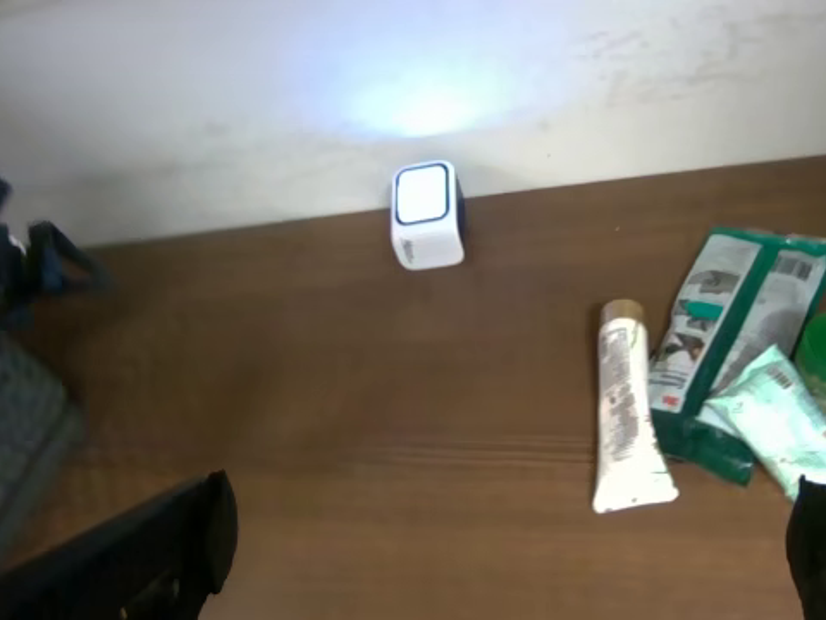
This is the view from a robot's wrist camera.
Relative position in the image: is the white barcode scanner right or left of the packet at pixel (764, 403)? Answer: left
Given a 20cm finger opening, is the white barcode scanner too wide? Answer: no
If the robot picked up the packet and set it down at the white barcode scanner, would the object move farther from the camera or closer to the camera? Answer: farther
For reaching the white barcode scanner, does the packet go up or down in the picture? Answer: up
